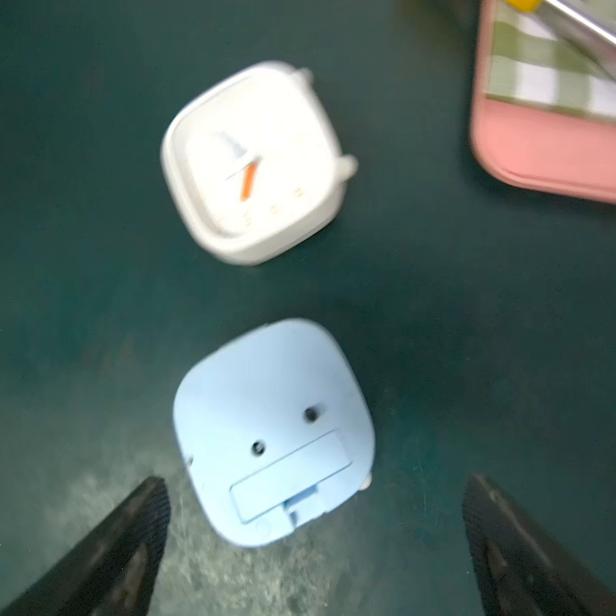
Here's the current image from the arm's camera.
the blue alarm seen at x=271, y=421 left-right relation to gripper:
left
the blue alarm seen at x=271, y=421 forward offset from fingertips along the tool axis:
0.07 m
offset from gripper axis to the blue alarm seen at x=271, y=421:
left by 0.02 m and down by 0.04 m
